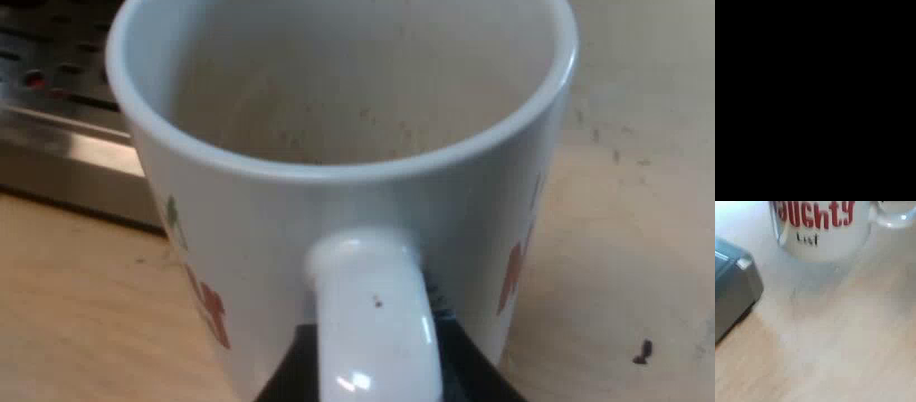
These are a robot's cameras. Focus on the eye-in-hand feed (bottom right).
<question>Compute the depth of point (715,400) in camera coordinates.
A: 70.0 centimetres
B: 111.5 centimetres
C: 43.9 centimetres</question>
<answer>C: 43.9 centimetres</answer>
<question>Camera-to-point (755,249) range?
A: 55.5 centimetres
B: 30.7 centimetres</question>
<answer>A: 55.5 centimetres</answer>
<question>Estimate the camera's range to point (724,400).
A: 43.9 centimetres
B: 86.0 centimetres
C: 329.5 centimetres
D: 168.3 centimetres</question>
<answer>A: 43.9 centimetres</answer>
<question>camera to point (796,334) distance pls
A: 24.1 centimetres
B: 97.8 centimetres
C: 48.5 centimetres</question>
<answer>C: 48.5 centimetres</answer>
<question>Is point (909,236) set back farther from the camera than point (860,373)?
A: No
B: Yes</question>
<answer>B: Yes</answer>
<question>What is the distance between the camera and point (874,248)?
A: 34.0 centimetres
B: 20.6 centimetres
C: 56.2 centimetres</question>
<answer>C: 56.2 centimetres</answer>
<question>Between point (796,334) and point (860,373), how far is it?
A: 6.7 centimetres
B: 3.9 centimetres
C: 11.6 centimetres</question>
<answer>A: 6.7 centimetres</answer>
